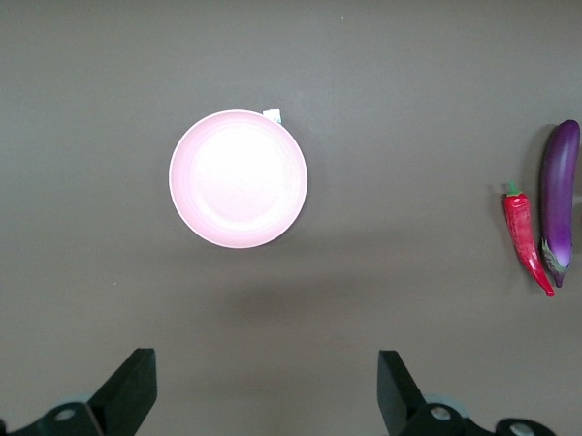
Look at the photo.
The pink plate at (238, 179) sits 55.5 centimetres from the camera.
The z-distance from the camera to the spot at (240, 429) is 61.5 centimetres.
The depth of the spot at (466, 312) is 59.0 centimetres.
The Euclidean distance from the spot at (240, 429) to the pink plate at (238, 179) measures 40.9 centimetres.
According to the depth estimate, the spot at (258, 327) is 59.1 centimetres from the camera.
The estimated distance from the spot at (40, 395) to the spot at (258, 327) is 37.2 centimetres.
